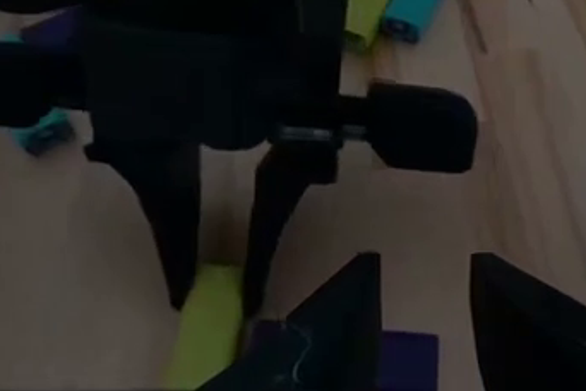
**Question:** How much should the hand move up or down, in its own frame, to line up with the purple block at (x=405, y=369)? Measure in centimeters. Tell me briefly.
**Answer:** Move the gripper 9.1cm down.

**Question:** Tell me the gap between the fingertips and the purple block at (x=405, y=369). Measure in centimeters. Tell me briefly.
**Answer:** roughly 12.3cm

